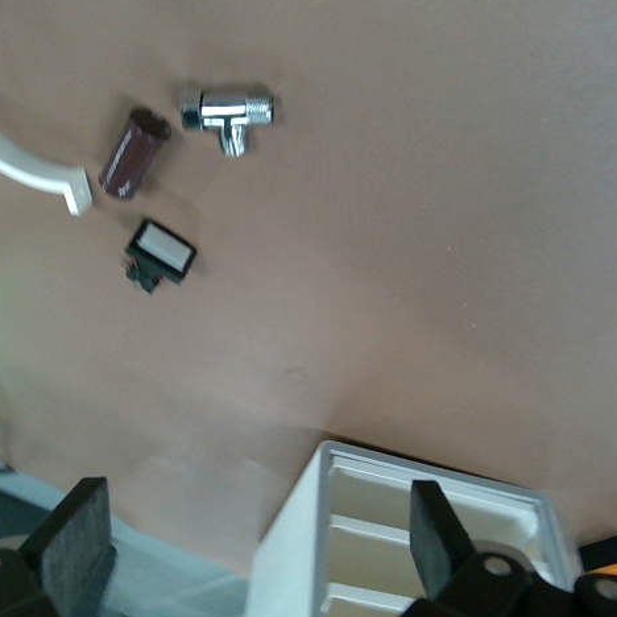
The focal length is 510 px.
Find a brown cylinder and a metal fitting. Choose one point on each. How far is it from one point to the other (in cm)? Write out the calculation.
Brown cylinder: pixel (145, 136), depth ≈ 33.2 cm
Metal fitting: pixel (230, 114), depth ≈ 32.0 cm
Offset in the image plane ≈ 5.7 cm
Depth offset = 33.2 - 32.0 = 1.2 cm
Total distance = √(offset in the image plane² + depth offset²) = √(5.7² + 1.2²) = 5.8 cm
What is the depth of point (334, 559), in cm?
50.0
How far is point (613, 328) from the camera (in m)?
0.418
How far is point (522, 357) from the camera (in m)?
0.454
